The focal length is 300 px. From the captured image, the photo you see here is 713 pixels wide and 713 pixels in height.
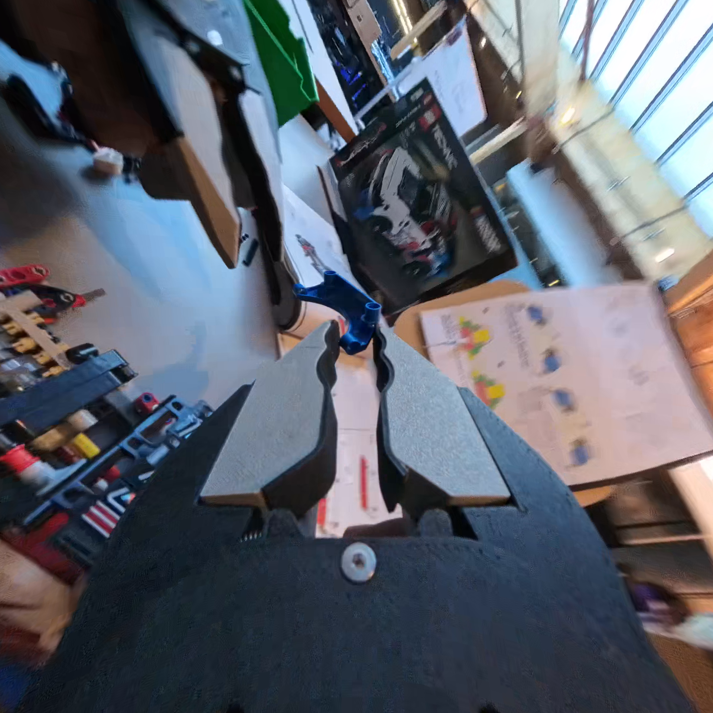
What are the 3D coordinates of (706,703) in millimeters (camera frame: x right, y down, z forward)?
(1286, 1275, 1099)

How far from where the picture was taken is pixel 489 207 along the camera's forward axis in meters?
0.494

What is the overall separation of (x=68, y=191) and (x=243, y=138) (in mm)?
128

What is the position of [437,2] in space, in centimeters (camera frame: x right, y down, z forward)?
(134.9, -588.8, 497.5)

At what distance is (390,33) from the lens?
170.96 inches

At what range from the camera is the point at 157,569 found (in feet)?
0.170

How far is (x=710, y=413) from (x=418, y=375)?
667 millimetres

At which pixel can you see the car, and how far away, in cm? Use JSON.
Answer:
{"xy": [108, 463], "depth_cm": 11.2}

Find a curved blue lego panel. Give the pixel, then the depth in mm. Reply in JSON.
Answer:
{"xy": [347, 308], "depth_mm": 154}

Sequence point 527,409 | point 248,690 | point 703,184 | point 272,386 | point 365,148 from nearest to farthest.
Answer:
point 248,690
point 272,386
point 527,409
point 365,148
point 703,184

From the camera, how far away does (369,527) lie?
30.9 cm

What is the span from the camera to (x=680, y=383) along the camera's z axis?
48.0 cm

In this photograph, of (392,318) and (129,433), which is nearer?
(129,433)

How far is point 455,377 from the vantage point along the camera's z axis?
0.444 metres

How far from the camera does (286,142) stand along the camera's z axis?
0.558 metres

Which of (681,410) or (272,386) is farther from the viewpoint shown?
(681,410)

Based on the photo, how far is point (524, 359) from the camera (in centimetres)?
44.9

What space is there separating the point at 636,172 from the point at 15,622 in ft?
24.762

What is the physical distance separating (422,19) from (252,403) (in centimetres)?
731.3
